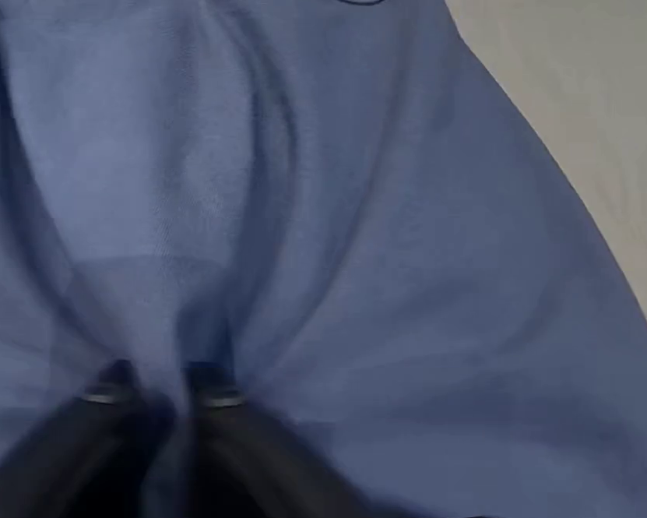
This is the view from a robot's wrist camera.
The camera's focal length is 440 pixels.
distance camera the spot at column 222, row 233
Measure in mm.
Roughly 139mm

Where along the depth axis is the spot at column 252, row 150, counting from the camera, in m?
Roughly 0.153m

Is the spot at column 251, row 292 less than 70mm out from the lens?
No

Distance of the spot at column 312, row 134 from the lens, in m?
Roughly 0.170m

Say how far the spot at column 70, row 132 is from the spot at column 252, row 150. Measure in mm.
Roughly 67mm

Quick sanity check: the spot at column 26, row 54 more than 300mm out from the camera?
No

